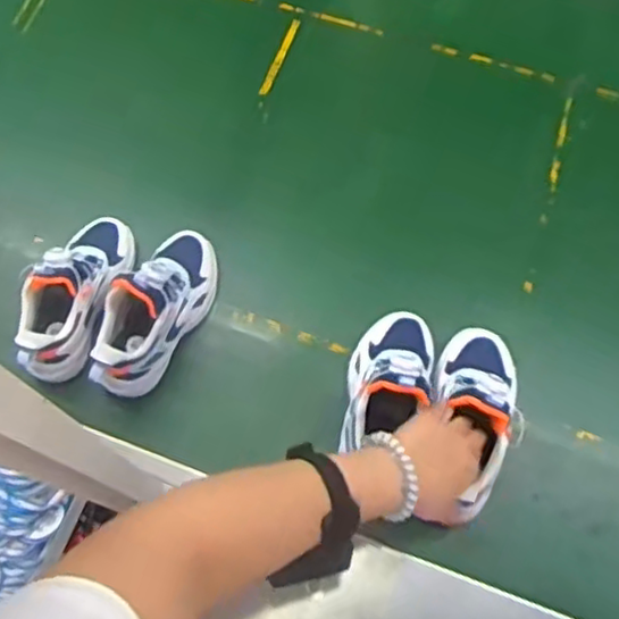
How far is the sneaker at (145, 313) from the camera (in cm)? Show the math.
Edge pixels: (203, 235), (97, 384)
True span across the view ≈ 19.4 cm
Span in the image = √((203 − 97)² + (384 − 235)²) = 183 px
Focal length ≈ 730 px
Distance from the camera = focal length × true span / span in the image = 730 × 19.4 / 183 = 77.4 cm
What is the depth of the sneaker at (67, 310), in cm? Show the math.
Edge pixels: (109, 217), (31, 375)
True span across the view ≈ 18.9 cm
Span in the image = √((109 − 31)² + (375 − 217)²) = 176 px
Distance from the camera = focal length × true span / span in the image = 730 × 18.9 / 176 = 78.4 cm
